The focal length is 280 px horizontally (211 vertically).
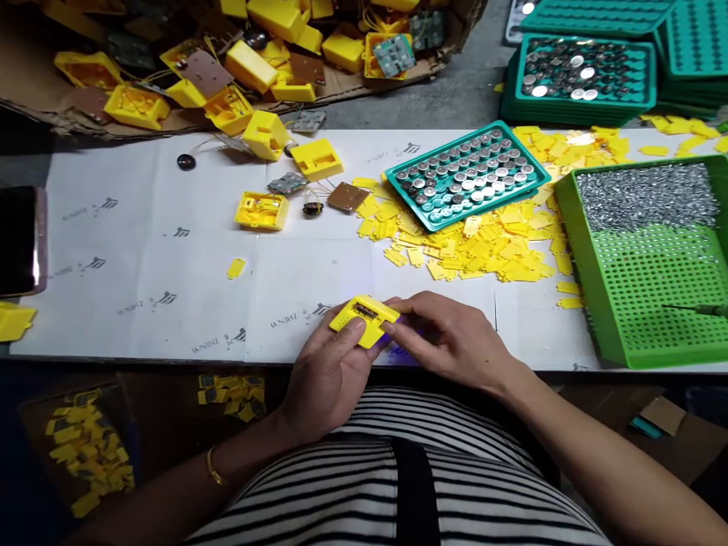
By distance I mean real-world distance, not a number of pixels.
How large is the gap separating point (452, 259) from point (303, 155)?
212 mm

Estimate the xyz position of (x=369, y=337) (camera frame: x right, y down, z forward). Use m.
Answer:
(0.005, 0.070, 0.237)

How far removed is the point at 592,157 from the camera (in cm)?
28.3

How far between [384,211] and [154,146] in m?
0.28

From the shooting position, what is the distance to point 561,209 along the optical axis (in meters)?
0.28

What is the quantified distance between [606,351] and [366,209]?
0.30 metres

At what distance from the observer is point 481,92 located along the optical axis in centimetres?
30.6

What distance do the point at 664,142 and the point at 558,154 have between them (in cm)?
12.0

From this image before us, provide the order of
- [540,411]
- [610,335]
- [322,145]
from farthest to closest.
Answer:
[322,145], [610,335], [540,411]

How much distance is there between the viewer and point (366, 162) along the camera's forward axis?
309mm

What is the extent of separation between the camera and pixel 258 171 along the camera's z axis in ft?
1.04

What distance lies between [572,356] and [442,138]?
12.94 inches

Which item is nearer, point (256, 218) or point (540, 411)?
point (540, 411)

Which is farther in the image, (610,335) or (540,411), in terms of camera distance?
(610,335)

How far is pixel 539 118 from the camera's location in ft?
0.92

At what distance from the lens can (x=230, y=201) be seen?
0.32 m

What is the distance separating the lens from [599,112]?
0.27 meters

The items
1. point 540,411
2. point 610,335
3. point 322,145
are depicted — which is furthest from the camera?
point 322,145

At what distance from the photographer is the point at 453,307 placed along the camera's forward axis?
0.23 m

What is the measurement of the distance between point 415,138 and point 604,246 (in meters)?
0.25

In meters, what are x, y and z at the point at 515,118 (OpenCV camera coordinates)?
(0.159, -0.214, 0.283)

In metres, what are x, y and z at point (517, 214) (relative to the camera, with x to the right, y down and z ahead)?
(0.159, -0.080, 0.285)
